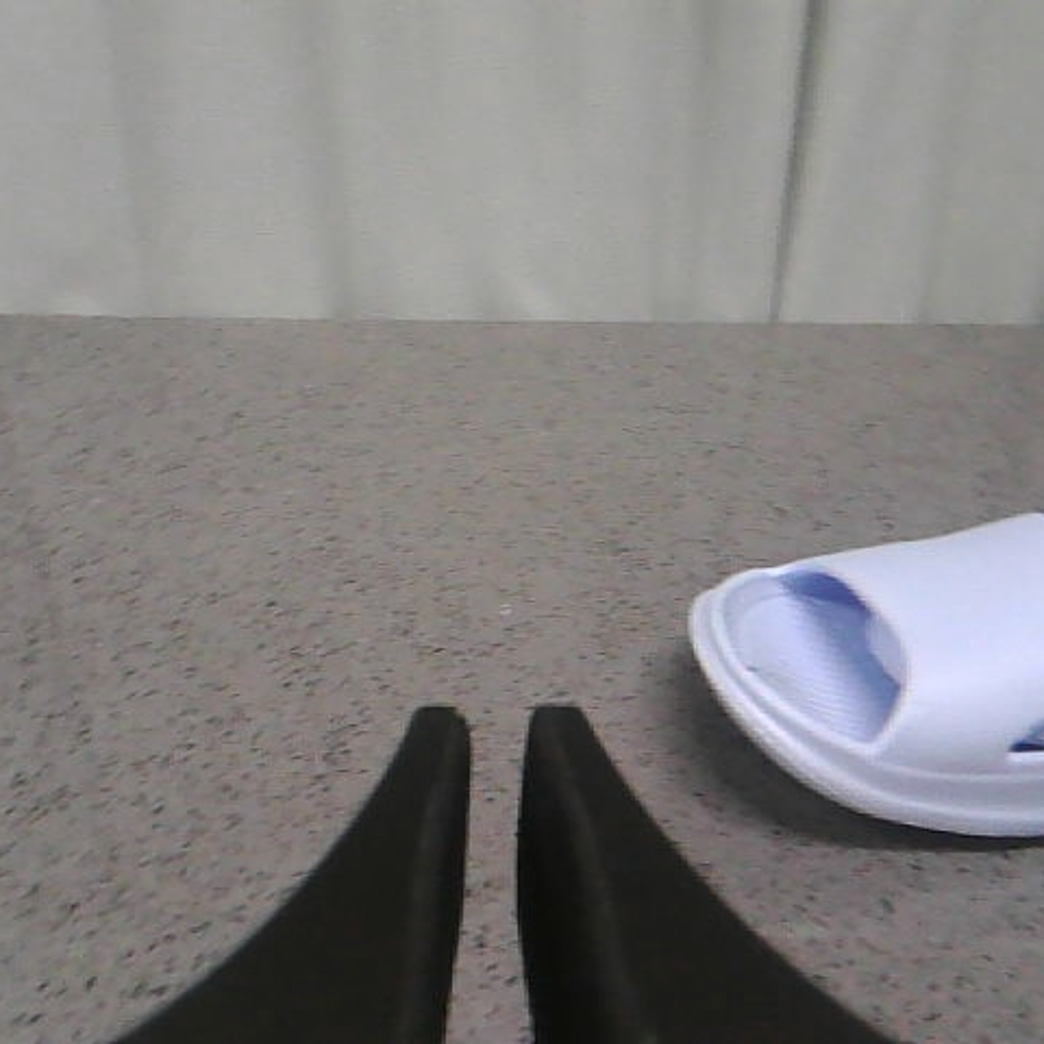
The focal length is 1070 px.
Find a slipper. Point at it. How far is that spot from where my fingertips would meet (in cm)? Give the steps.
Where the fingertips would meet: pixel (497, 784), depth: about 11.6 cm
Slipper: pixel (990, 679), depth: about 27.2 cm
Ahead = object depth - fingertip depth = 27.2 - 11.6 = 15.6 cm
Right of the fingertips: about 12.3 cm
Down from the fingertips: about 1.7 cm
Distance = sqrt(ahead^2 + right^2 + down^2) = sqrt(15.6^2 + 12.3^2 + 1.7^2) = 19.9 cm
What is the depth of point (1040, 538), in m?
0.320
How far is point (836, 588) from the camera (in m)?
0.329
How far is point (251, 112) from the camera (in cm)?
53.1
